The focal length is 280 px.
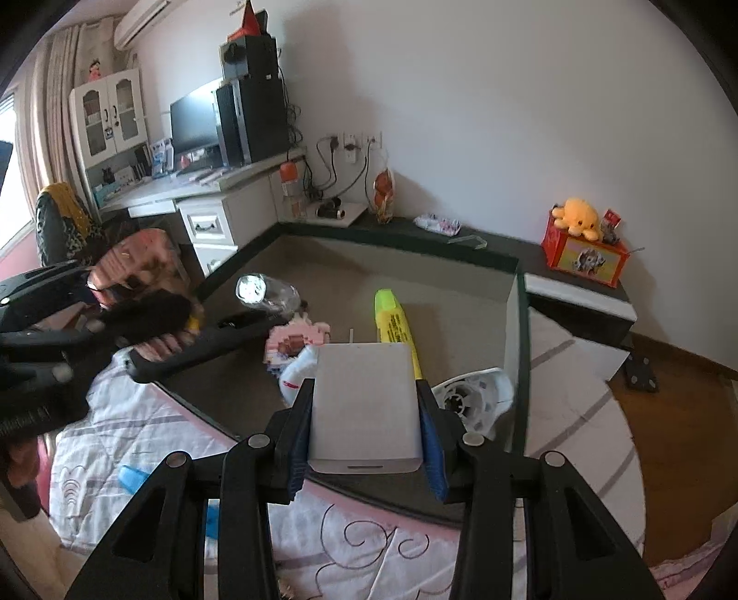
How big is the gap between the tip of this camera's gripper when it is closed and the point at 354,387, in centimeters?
3.2

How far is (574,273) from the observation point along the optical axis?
825mm

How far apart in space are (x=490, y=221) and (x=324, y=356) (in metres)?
1.151

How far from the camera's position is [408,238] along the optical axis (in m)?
0.271

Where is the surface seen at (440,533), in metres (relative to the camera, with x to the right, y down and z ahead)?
(0.039, 0.110, 0.109)

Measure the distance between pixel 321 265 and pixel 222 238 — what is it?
0.789 metres

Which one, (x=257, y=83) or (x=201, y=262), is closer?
(x=257, y=83)

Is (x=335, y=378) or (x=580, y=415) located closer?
(x=335, y=378)

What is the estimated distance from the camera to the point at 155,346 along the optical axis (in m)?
0.110

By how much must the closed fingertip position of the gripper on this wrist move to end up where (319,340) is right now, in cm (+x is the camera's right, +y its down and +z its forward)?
(-3.3, -1.8, 8.0)

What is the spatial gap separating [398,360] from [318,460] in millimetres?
47

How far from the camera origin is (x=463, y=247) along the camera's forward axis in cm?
25.3

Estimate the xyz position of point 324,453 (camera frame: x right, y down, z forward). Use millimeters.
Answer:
(-12, 44, 84)

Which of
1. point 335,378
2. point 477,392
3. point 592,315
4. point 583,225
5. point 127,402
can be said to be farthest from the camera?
point 592,315

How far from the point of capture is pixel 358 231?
0.288 metres

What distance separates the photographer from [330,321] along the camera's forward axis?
0.261 meters

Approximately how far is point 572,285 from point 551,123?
0.602 meters

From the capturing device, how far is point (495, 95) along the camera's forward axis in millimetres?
709

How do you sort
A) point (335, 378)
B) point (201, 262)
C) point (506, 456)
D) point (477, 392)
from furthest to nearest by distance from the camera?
point (201, 262), point (477, 392), point (335, 378), point (506, 456)

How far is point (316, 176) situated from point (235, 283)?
3.627 feet

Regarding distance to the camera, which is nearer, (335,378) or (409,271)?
(335,378)

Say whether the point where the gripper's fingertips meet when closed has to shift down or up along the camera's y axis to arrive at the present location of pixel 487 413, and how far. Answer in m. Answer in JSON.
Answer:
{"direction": "down", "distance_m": 0.019}

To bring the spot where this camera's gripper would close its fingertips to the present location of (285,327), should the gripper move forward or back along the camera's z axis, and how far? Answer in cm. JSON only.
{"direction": "forward", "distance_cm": 9.1}

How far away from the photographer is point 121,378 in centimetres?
21.4

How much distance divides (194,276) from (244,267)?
1722 millimetres

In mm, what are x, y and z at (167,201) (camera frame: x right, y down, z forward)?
(-804, -472, 897)

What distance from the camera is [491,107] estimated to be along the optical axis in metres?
0.745
